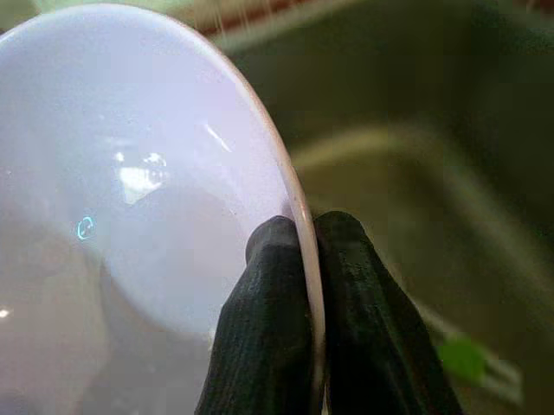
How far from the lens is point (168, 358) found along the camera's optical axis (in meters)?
0.12

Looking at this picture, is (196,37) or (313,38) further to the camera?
(313,38)

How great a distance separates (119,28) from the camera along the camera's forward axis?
0.10 metres

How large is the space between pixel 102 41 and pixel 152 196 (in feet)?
0.17

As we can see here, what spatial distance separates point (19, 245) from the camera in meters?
0.13

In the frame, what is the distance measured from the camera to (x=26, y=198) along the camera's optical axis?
0.432ft

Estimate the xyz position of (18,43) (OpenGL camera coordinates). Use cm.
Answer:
(-7.9, 4.9, -10.7)

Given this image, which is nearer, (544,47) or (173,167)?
(173,167)

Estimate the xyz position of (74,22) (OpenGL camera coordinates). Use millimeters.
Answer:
(-58, 52, -100)

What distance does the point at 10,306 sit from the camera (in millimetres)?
130

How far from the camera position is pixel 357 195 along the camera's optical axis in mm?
329

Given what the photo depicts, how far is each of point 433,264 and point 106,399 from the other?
0.24 meters

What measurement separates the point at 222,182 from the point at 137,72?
44 mm

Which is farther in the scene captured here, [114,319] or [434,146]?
[434,146]

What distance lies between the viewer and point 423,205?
1.004ft

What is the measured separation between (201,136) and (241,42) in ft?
0.59

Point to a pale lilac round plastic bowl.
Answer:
(130, 215)

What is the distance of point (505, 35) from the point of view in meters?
0.21
